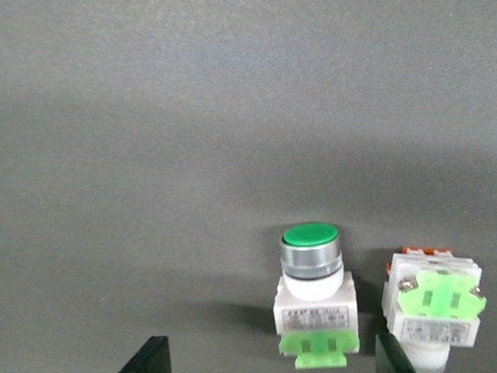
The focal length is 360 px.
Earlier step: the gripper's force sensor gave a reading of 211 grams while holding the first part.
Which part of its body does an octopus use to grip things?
The suckers on its arms
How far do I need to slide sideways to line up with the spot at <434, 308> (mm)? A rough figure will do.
70 right
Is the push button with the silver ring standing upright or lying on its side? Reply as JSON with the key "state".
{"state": "upright"}
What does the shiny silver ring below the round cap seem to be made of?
It seems to be made of metal, or plastic with a metallic finish.
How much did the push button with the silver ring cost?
Can't tell from the photo.
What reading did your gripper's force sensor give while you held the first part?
The force sensor read 211 grams.
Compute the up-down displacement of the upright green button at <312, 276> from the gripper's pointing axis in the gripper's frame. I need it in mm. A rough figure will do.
41 up
